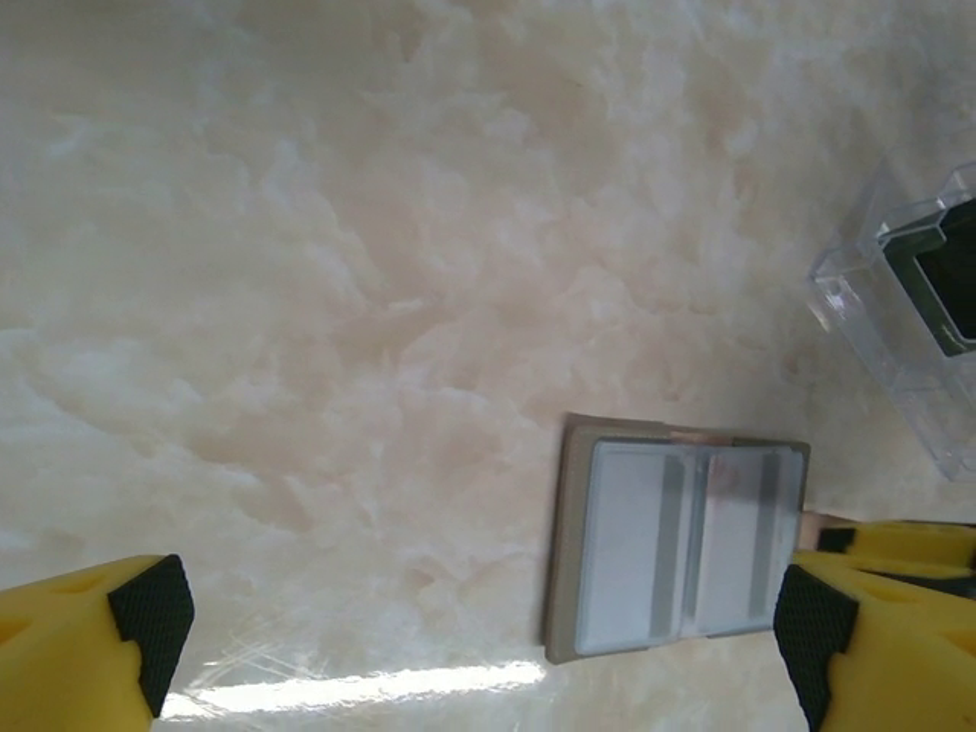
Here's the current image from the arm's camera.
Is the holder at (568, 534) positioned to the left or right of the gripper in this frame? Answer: right
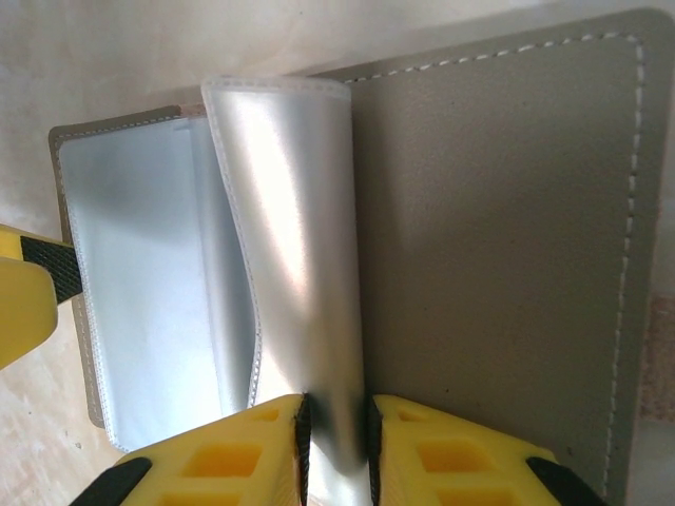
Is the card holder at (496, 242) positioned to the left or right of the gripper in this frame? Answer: right
